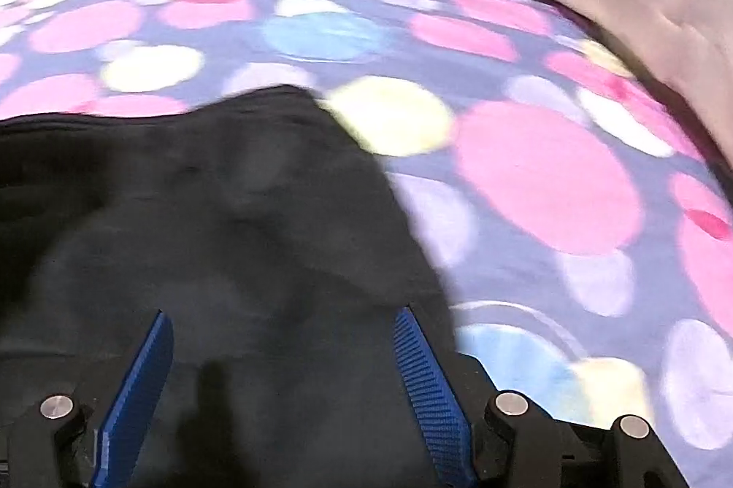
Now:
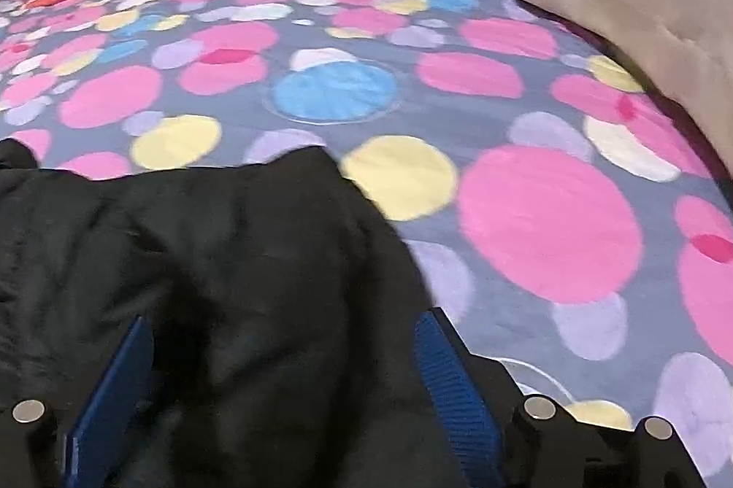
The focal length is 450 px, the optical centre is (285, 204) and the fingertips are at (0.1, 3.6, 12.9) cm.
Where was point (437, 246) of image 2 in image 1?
[435, 183]
